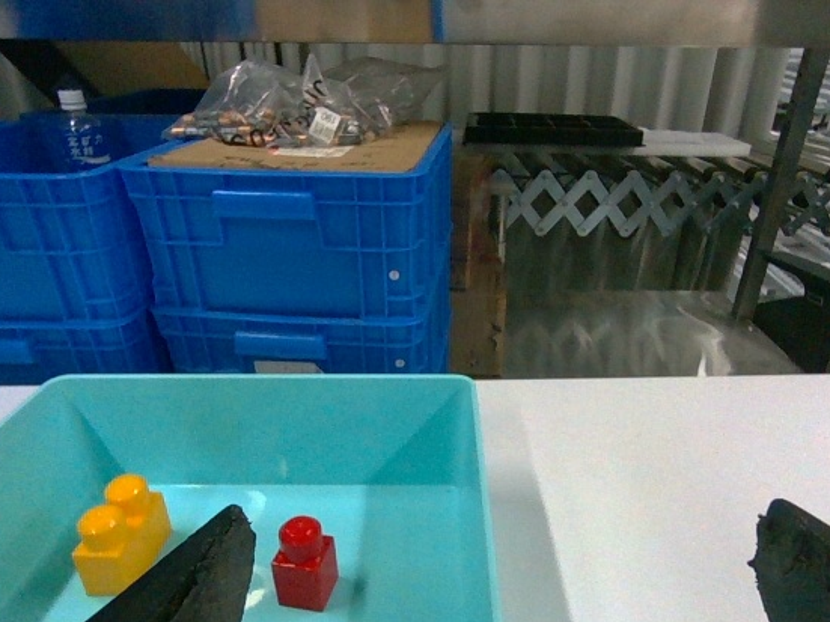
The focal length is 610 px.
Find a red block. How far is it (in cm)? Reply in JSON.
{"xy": [306, 564], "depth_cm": 36.6}
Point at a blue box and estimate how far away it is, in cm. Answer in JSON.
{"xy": [377, 455], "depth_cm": 47.8}
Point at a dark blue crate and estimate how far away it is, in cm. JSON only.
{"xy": [243, 241], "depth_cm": 64.1}
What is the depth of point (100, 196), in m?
0.606
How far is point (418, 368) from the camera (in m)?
0.727
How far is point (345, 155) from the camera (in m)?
0.750
